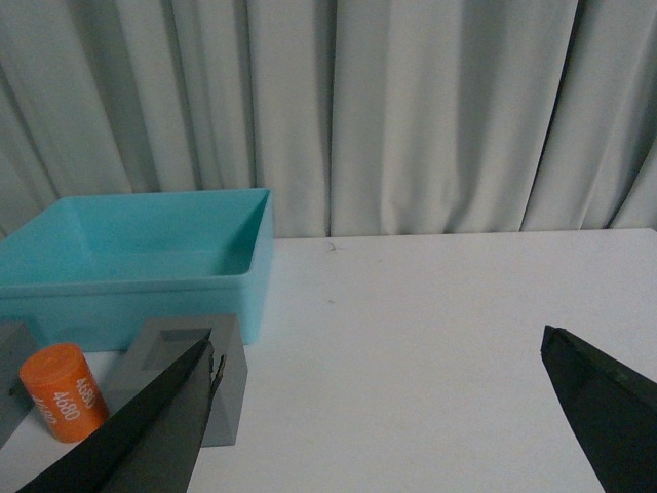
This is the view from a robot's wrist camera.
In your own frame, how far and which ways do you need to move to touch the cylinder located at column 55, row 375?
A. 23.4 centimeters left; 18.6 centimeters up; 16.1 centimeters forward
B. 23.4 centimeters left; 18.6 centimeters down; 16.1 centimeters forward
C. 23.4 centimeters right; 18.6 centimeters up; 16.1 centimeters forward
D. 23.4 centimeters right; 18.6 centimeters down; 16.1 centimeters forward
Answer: B
